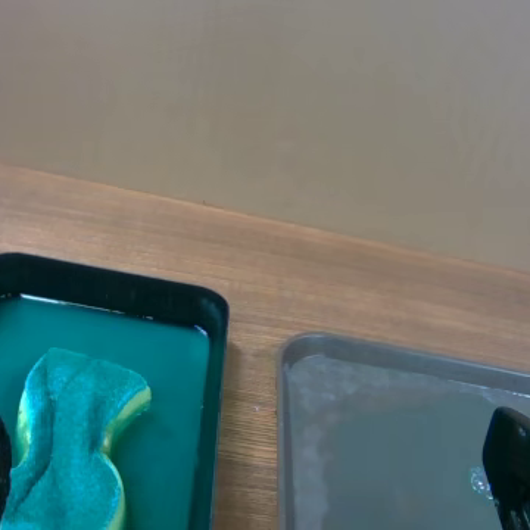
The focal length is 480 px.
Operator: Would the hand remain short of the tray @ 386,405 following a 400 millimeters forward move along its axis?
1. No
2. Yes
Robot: 1
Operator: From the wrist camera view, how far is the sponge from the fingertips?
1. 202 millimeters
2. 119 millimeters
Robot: 1
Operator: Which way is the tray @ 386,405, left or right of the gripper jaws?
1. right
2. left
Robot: 1
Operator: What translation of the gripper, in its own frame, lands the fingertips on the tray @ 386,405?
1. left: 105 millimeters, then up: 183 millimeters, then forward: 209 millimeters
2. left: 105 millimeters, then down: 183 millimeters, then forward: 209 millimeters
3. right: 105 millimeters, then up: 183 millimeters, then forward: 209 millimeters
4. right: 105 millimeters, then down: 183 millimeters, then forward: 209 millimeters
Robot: 4
